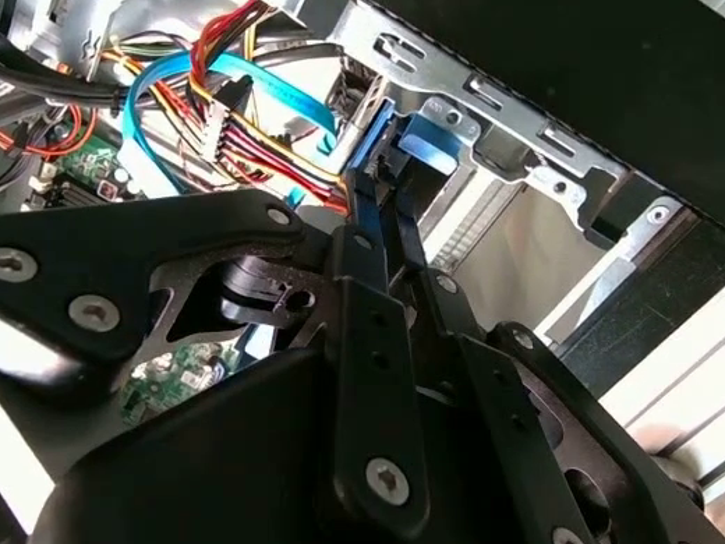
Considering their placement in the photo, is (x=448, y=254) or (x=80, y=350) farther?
(x=448, y=254)

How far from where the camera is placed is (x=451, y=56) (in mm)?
131

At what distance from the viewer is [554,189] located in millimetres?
156

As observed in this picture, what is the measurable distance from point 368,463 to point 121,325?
0.036 meters

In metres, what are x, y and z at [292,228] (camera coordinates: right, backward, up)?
(-0.014, -0.111, 0.009)

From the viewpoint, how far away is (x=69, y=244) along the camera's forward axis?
7.7 cm

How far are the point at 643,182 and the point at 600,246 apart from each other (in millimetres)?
20

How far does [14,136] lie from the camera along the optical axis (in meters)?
0.273

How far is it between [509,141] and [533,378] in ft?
0.236

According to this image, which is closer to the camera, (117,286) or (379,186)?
(117,286)

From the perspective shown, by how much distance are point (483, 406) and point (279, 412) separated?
0.033 m

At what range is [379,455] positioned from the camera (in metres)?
0.070

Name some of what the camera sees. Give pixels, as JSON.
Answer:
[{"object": "thin curved blue cable", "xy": [174, 62]}]

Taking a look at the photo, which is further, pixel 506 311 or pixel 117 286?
pixel 506 311

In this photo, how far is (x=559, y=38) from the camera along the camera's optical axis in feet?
0.402

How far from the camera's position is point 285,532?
6.3 centimetres

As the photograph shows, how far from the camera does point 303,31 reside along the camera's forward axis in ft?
0.730

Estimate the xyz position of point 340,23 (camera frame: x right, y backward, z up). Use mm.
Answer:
(-5, -130, 60)
